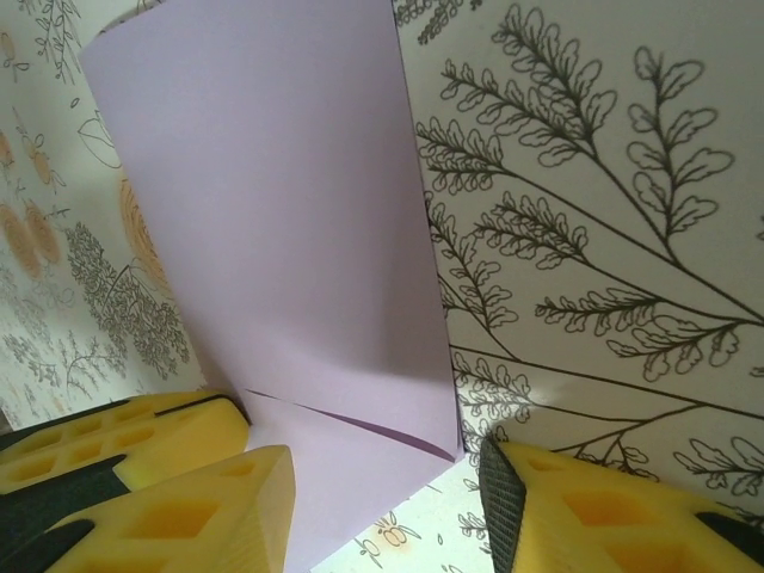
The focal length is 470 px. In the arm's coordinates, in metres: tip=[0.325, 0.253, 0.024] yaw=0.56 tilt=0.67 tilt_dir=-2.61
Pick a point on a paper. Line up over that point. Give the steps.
Paper: pixel (266, 149)
Spot straight below the gripper: (424, 431)
Gap right in the image ≈ -0.039 m
Gap up in the image ≈ 0.057 m
Image right, in the arm's axes = (cos(yaw), sin(yaw)) = (cos(0.56), sin(0.56)) = (0.847, 0.531)
Image up, in the arm's axes = (-sin(yaw), cos(yaw)) = (-0.531, 0.847)
Move = gap right × image right + gap up × image up = -0.039 × (0.847, 0.531) + 0.057 × (-0.531, 0.847) = (-0.063, 0.028) m
New position = tip + move = (0.325, 0.253) + (-0.063, 0.028) = (0.262, 0.281) m
Distance to move = √((-0.063)² + 0.028²) = 0.069 m
Already lined up (within 0.02 m)? 0.069 ≥ 0.02, so no
